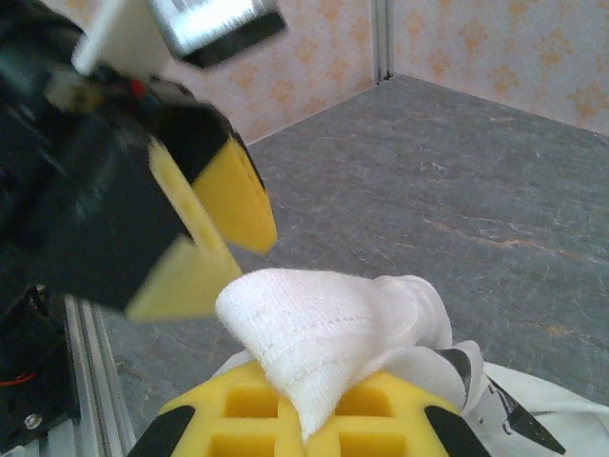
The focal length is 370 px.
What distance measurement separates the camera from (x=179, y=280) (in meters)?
0.124

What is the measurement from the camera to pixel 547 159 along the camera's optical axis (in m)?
0.515

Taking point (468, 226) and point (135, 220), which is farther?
point (468, 226)

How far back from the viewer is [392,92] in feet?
2.460

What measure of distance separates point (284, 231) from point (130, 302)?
372mm

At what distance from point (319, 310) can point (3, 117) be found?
12.3 centimetres

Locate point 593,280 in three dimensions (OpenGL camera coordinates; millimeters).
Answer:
(284, -55, -367)

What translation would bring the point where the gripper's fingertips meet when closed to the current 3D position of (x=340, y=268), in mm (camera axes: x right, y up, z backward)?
(36, -14, -339)

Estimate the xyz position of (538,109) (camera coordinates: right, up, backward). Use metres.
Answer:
(0.379, 0.192, -0.608)

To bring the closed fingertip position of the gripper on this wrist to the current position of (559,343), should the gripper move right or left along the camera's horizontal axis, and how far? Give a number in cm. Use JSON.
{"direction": "right", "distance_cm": 22.3}

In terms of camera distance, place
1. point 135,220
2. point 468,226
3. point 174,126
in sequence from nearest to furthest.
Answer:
1. point 135,220
2. point 174,126
3. point 468,226

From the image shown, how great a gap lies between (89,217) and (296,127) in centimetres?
62.2

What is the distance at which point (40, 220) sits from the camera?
124 millimetres

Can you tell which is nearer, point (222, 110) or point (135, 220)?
point (135, 220)

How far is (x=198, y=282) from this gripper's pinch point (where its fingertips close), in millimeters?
53

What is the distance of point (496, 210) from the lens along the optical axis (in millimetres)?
459

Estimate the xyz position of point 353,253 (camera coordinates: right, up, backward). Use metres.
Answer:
(0.054, -0.034, -0.446)

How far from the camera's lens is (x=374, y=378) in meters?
0.074

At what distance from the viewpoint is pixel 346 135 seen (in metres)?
0.652

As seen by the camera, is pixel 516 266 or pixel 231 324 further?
pixel 516 266

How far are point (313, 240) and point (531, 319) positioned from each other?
0.818 feet

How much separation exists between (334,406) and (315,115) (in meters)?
0.709

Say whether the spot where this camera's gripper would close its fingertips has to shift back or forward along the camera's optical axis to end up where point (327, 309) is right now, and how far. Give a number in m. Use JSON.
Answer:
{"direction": "back", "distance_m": 0.019}

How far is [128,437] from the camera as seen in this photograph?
327mm

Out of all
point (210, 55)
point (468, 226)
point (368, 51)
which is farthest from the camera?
point (368, 51)

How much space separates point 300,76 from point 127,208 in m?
0.724

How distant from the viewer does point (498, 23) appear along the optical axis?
60.3cm
